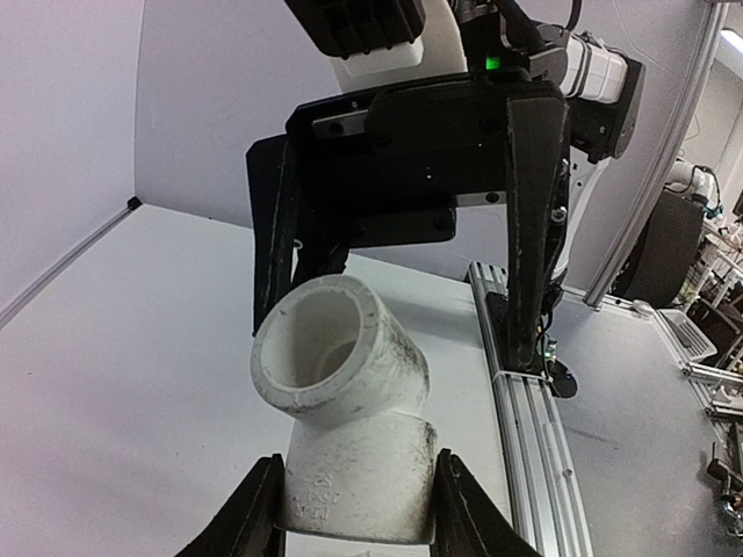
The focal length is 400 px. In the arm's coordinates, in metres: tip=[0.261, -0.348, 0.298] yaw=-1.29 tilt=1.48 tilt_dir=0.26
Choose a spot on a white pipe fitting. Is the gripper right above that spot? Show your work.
White pipe fitting: at (339, 455)
Going straight down, the gripper lands at: (362, 471)
Gap right in the picture: about -0.009 m
Gap up in the picture: about -0.008 m, after correcting for the viewing angle (in raw pixels, the point is above the landing spot)
Picture right, in the arm's axes = (cos(yaw), sin(yaw)) = (cos(-1.29), sin(-1.29)) = (0.277, -0.961)
Picture up, in the arm's axes = (-sin(yaw), cos(yaw)) = (0.961, 0.277)
Move = gap right * picture right + gap up * picture up = -0.009 * (0.277, -0.961) + (-0.008) * (0.961, 0.277) = (-0.010, 0.006) m
Goal = tip + move = (0.261, -0.348) + (-0.010, 0.006) = (0.251, -0.342) m
Distance to move = sqrt((-0.010)^2 + 0.006^2) = 0.012 m
Lined up (within 0.02 m)? 0.012 < 0.02, so yes
